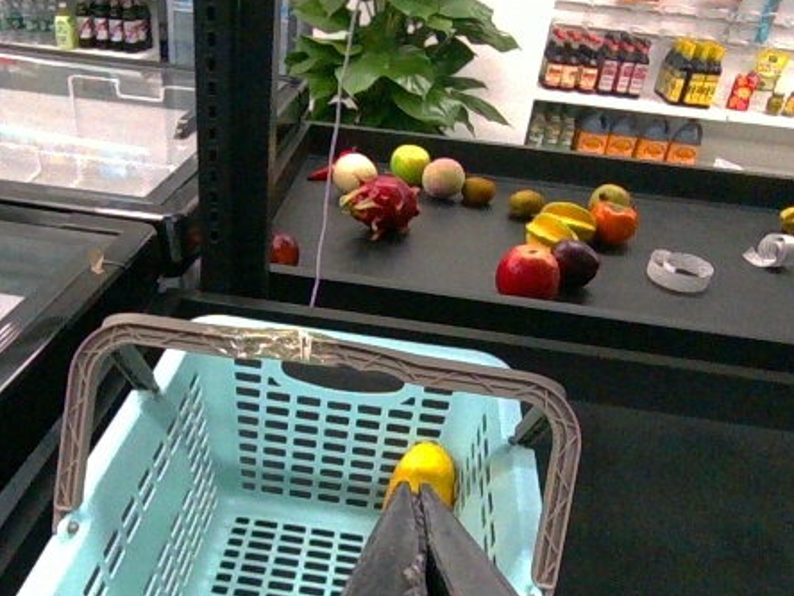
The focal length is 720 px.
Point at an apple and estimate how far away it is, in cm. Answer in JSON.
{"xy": [526, 271], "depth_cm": 110.5}
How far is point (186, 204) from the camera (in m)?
0.945
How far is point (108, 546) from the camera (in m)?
0.459
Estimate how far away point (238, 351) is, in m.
0.395
